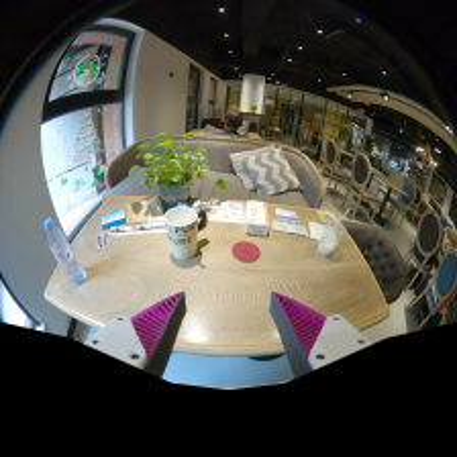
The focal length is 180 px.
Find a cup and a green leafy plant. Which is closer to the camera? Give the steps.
Cup: at (182, 225), depth ≈ 42.4 cm
Green leafy plant: at (172, 164), depth ≈ 58.8 cm
Depths: 42.4 < 58.8
Closer: cup
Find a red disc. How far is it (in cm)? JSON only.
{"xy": [243, 251], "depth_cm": 55.3}
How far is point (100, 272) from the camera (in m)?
0.42
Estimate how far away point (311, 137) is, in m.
5.34
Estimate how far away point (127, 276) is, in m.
0.43
